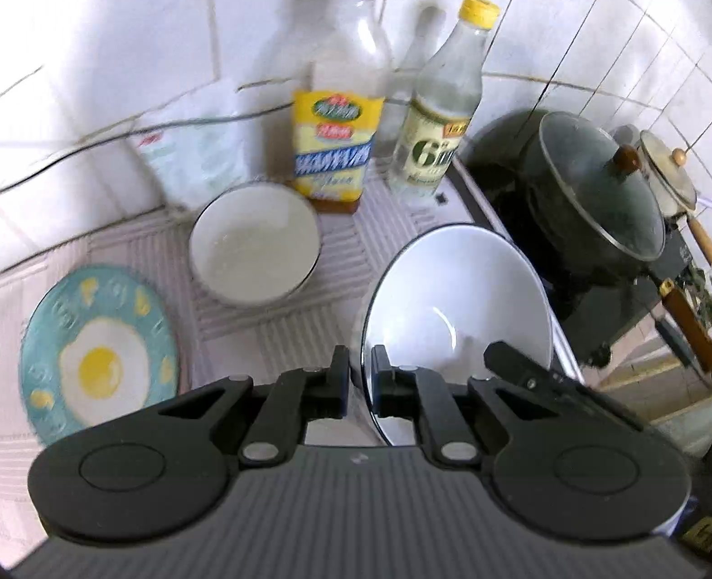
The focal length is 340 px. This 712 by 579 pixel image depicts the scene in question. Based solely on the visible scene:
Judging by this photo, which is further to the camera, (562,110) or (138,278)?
(562,110)

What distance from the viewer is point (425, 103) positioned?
269 mm

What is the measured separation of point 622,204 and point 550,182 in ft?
0.38

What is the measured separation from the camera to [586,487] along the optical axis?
0.145 ft

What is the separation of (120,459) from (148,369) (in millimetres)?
268

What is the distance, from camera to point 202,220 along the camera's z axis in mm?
282

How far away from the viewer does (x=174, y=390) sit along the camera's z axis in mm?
263

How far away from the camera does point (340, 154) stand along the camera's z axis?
0.929 feet

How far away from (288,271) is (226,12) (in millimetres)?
234

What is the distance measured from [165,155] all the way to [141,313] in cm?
14.7

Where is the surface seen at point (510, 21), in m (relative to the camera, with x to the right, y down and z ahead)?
(0.159, -0.273, 0.239)

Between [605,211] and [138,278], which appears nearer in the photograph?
[138,278]

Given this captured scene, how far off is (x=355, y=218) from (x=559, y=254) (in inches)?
10.52

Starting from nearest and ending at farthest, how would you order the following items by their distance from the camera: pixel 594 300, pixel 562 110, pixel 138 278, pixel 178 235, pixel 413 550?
pixel 413 550, pixel 138 278, pixel 178 235, pixel 562 110, pixel 594 300

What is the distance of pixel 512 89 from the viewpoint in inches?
13.29

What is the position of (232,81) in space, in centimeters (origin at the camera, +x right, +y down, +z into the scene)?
(-10.3, -17.3, 23.2)

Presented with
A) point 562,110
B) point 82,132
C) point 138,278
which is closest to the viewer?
point 82,132

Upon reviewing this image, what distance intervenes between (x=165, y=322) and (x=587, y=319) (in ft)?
1.86

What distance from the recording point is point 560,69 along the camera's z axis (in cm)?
31.3

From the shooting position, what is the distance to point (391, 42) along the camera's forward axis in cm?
24.2

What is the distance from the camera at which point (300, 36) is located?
0.711 feet

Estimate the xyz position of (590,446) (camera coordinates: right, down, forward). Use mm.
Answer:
(50, 34, 54)

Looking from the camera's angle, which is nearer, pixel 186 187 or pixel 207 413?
pixel 207 413
